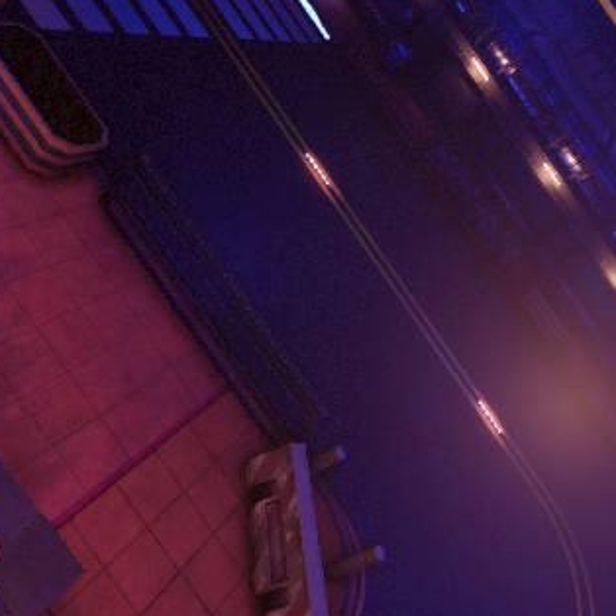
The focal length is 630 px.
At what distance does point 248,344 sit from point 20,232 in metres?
4.08

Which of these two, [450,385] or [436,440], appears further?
[450,385]

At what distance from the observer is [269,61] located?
17.5m

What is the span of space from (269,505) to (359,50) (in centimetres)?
1707

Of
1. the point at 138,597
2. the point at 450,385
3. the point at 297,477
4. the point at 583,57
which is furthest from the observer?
the point at 583,57

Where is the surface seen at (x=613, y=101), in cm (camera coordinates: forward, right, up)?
(2099, 1128, 764)

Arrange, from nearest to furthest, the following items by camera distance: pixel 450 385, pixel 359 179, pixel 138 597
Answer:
pixel 138 597, pixel 450 385, pixel 359 179

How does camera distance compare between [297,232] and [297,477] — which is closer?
[297,477]

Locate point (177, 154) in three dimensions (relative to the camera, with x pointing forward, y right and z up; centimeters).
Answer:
(1280, -250, 313)

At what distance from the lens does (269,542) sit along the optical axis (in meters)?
9.43

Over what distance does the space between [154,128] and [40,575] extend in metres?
8.10

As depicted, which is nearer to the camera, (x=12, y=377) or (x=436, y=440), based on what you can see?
(x=12, y=377)

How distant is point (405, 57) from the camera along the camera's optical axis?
75.7 feet

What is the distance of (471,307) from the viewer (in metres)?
19.2

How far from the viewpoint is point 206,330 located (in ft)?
35.9

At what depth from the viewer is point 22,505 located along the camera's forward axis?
7864mm

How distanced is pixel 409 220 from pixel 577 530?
10001 mm

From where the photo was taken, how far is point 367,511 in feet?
38.9

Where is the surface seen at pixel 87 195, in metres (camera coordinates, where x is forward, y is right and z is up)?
(10.50, -3.39, 1.86)

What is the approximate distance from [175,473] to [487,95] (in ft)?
63.9

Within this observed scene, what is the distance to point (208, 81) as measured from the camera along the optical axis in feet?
48.6

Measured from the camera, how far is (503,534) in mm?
14549

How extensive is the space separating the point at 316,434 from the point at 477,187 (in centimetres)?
1288
